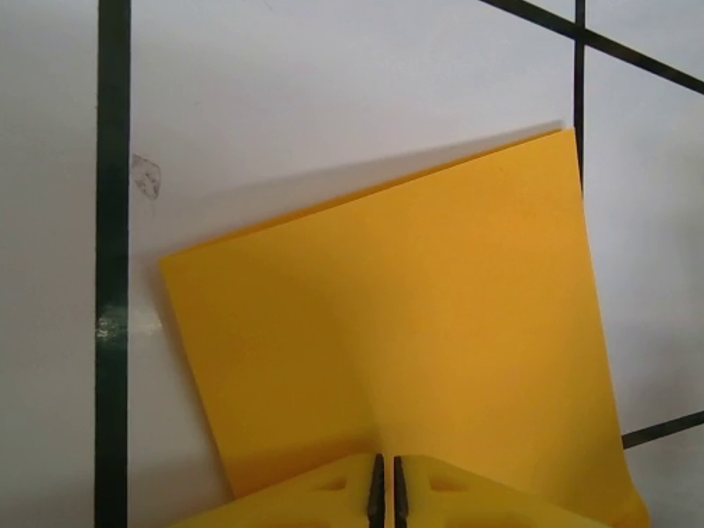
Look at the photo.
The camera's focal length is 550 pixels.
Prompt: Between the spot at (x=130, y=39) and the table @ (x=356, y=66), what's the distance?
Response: Roughly 1.4 inches.

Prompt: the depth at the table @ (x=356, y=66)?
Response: Maybe 3.7 inches.

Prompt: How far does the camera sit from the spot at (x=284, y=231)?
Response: About 3.4 inches from the camera.

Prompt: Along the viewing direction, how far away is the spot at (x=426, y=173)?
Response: Maybe 4.0 inches.

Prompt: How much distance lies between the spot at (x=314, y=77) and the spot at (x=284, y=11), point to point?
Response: 0.4 inches

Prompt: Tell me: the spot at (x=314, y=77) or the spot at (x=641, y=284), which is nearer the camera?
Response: The spot at (x=314, y=77) sits closer.

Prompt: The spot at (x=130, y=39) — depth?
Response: Somewhere near 3.0 inches.

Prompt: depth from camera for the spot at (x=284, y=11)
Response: 3.4 inches or so.

